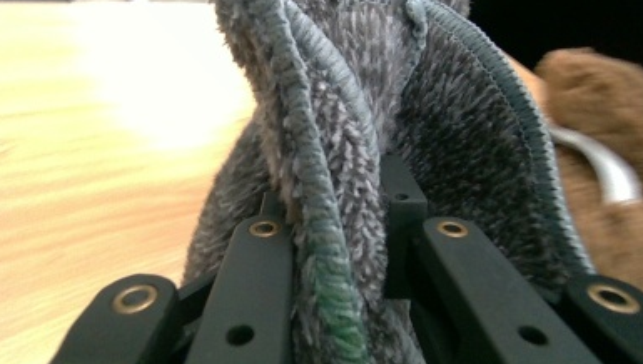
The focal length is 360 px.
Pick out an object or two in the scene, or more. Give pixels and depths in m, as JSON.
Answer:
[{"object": "grey terry cloth", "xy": [430, 121], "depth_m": 0.138}, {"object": "ribbed grey towelling cloth", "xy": [353, 139], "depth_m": 0.081}]

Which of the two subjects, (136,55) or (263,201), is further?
(136,55)

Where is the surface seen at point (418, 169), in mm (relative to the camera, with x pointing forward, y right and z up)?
(144, 38, 5)

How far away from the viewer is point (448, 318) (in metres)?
0.068

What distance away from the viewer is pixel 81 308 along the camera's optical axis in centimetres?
18.4

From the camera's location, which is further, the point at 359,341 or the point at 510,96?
the point at 510,96

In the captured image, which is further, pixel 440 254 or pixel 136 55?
pixel 136 55

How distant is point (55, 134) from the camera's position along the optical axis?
9.86 inches

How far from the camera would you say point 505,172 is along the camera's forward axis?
0.418 ft

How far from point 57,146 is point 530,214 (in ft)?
0.926

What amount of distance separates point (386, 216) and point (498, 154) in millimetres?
68

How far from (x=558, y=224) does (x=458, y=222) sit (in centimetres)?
5.6

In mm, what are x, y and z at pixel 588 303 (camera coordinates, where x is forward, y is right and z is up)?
(59, 43, -20)

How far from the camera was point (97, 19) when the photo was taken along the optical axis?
354 mm

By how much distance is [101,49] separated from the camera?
32.5cm

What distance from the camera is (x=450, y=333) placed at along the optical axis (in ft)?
0.221

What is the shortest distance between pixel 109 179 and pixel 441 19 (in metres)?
0.221

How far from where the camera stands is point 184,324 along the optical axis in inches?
2.70
